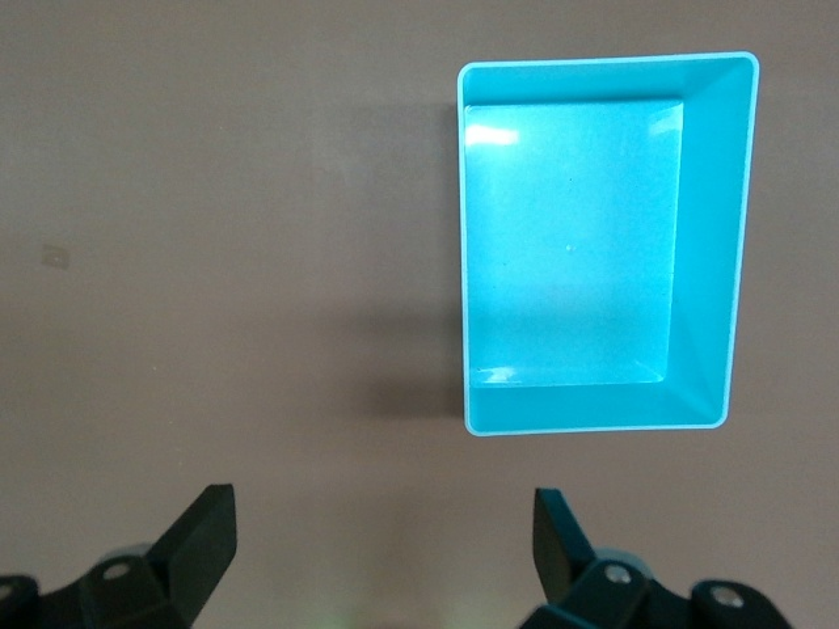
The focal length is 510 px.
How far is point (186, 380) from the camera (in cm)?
56.2
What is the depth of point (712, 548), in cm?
59.4
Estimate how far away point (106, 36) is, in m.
0.493
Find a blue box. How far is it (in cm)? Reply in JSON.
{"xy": [604, 167], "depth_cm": 51.3}
